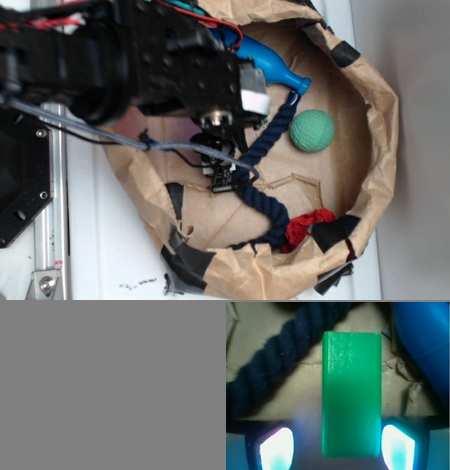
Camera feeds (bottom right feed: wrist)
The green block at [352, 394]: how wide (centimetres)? Looks like 2.9 centimetres.
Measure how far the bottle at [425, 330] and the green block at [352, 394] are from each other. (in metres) About 0.044 metres, straight-line.
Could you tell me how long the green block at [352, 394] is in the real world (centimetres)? It measures roughly 6.0 centimetres.
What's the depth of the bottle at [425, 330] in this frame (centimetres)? It's roughly 4.7 centimetres from the lens.
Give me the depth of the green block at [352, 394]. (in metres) Around 0.055 metres.
